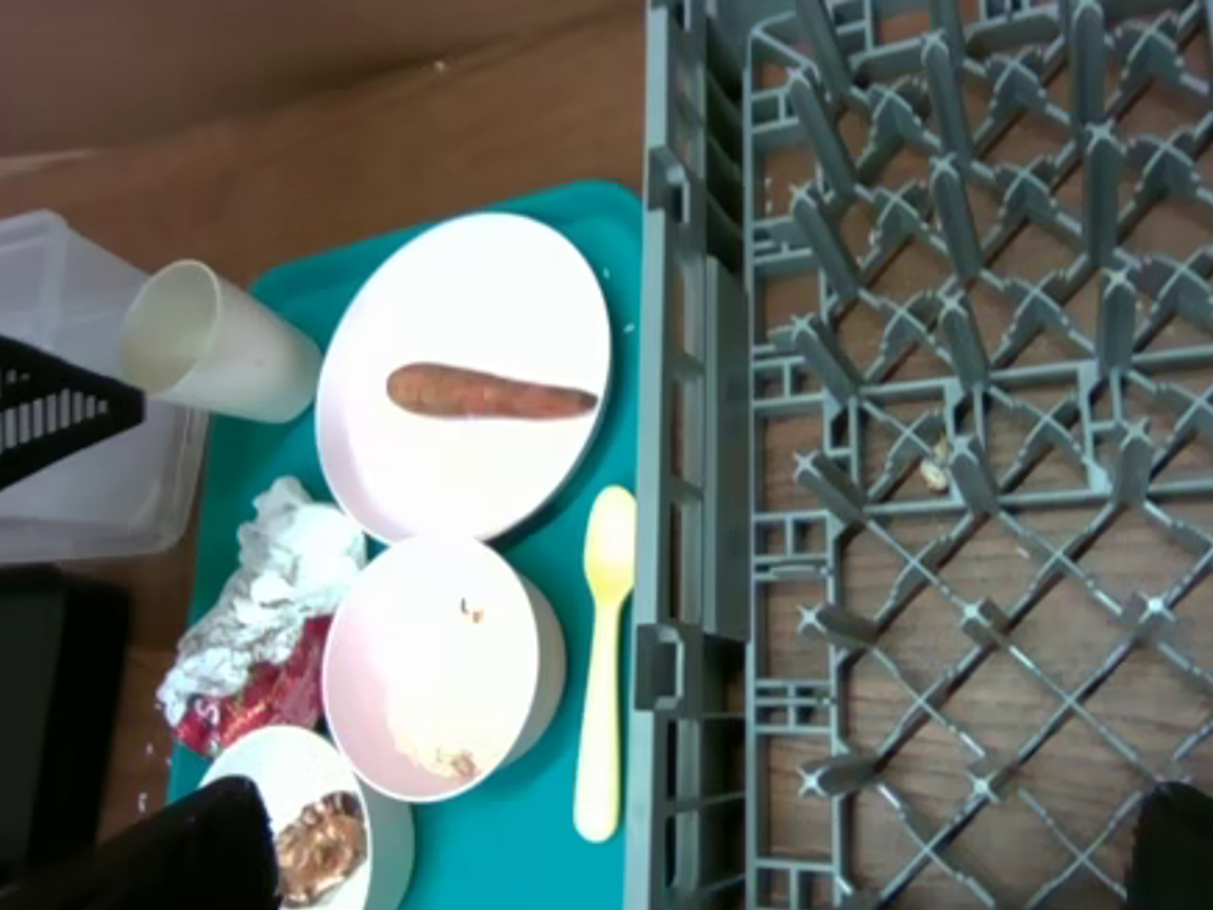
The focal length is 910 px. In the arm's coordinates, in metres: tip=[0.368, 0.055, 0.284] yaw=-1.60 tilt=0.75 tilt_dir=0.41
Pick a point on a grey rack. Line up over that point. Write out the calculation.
Grey rack: pixel (1117, 519)
Spot straight below the gripper: (965, 746)
Error right in the picture ~ 0.062 m
Error up in the picture ~ 0.086 m
Picture right, in the arm's axes = (cos(yaw), sin(yaw)) = (cos(-1.60), sin(-1.60)) = (-0.029, -1.000)
Picture up, in the arm's axes = (-sin(yaw), cos(yaw)) = (1.000, -0.029)
Move = error right * picture right + error up * picture up = 0.062 * (-0.029, -1.000) + 0.086 * (1.000, -0.029) = (0.084, -0.064) m
New position = tip + move = (0.368, 0.055) + (0.084, -0.064) = (0.452, -0.009) m
Distance to move = sqrt(0.084**2 + (-0.064)**2) = 0.106 m
Lined up before moving (within 0.02 m)? 0.106 >= 0.02, so no
